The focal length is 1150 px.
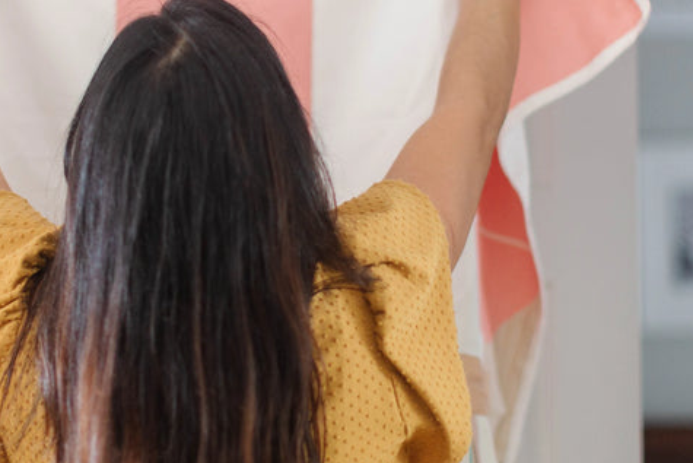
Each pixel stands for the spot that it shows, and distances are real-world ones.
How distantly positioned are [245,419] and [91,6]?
659 millimetres

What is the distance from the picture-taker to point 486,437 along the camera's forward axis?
1.45 metres

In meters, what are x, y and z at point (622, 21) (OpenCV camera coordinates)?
(0.33, -0.25, 1.39)

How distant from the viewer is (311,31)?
1.35m

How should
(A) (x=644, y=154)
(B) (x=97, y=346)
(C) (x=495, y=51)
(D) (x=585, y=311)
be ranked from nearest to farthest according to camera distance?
(B) (x=97, y=346) → (C) (x=495, y=51) → (D) (x=585, y=311) → (A) (x=644, y=154)

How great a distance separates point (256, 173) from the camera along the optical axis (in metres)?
0.87

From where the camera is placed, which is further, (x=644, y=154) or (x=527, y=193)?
(x=644, y=154)

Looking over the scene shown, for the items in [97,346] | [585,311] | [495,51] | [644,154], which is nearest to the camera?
[97,346]

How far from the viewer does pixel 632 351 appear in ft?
7.35

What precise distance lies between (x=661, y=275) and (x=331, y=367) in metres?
2.60

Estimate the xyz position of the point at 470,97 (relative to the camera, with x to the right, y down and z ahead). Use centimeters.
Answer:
(13, -14, 122)

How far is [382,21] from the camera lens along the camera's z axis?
1.37 metres

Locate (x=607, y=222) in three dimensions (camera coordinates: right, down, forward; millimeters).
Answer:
(490, -19, 2217)

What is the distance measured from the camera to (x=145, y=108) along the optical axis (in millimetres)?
853

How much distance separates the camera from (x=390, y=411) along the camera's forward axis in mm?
960

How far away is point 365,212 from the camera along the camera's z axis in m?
0.99

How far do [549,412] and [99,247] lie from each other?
4.92 feet

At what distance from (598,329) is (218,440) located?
4.89 feet

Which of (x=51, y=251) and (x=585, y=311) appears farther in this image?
(x=585, y=311)

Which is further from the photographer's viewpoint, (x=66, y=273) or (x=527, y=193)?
(x=527, y=193)

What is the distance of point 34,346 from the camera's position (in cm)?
92

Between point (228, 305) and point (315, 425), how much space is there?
0.12m

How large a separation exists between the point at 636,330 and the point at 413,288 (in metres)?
1.38
